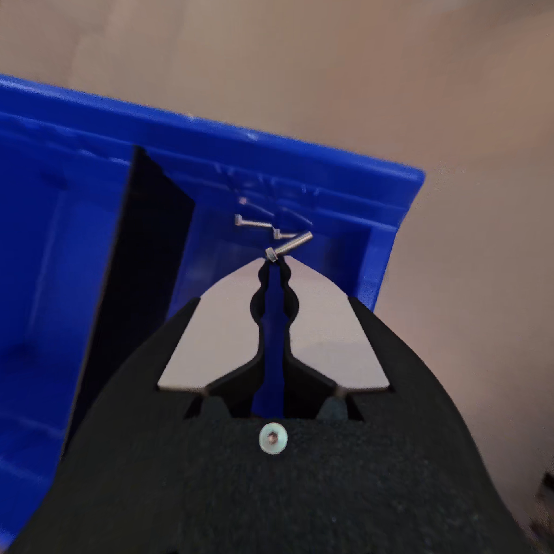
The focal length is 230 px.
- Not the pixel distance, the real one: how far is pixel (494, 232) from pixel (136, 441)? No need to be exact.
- 25 centimetres
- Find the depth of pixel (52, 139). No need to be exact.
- 14 centimetres
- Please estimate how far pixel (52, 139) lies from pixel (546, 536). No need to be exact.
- 45 centimetres
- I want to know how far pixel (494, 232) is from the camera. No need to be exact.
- 18 centimetres
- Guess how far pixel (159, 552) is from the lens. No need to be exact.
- 4 centimetres
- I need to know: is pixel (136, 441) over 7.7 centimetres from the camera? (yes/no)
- no
